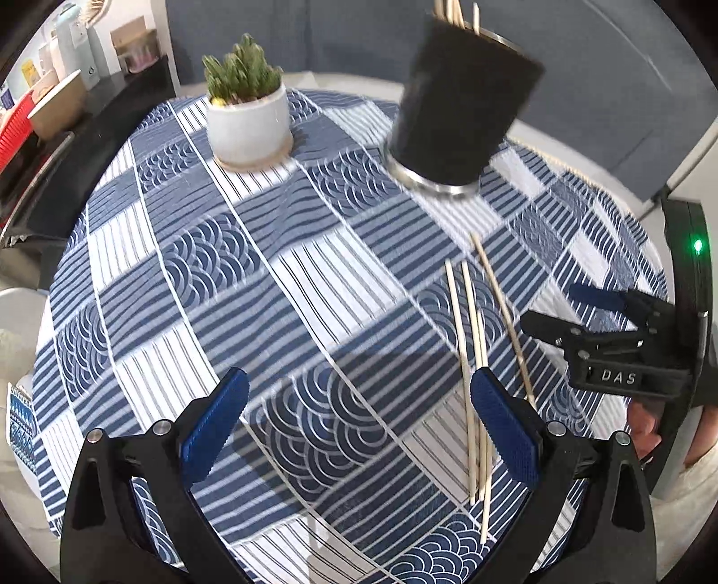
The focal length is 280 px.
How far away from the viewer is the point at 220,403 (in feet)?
0.273

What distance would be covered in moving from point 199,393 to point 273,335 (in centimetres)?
6.5

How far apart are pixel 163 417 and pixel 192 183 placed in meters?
0.205

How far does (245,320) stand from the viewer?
17.5 cm

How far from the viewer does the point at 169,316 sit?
0.166 metres

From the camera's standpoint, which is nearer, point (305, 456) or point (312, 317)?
point (305, 456)

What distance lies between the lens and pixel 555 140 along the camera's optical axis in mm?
383

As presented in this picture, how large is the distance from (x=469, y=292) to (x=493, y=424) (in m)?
0.141

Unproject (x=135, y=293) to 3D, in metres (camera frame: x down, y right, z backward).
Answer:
(0.000, -0.176, -0.166)

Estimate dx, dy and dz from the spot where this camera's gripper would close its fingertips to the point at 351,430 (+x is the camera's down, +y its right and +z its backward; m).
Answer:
(0.051, -0.004, -0.029)

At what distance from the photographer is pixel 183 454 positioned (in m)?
0.056

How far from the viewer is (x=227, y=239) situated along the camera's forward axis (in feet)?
0.646

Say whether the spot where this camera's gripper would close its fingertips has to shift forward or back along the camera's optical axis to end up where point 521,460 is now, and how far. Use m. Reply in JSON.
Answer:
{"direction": "back", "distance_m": 0.069}

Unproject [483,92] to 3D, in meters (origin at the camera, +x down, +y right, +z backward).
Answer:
(-0.146, 0.092, -0.147)

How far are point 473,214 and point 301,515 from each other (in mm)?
290

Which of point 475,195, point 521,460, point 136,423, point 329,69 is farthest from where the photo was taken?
point 329,69

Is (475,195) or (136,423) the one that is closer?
(136,423)

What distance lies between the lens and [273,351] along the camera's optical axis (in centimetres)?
17.1

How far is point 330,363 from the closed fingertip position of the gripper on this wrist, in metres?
0.048

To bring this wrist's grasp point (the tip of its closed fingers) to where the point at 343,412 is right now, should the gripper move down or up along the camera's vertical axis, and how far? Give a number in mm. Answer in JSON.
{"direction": "down", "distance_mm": 40}

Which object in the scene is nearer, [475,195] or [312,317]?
[312,317]

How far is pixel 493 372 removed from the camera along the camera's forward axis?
188 millimetres

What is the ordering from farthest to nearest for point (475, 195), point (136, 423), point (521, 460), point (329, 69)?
point (329, 69), point (475, 195), point (136, 423), point (521, 460)

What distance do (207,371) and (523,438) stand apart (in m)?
0.176

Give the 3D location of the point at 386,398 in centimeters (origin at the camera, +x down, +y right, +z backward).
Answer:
(6.9, 1.9, -17.0)

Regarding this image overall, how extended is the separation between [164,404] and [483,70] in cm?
31.6

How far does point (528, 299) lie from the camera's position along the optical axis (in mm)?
221
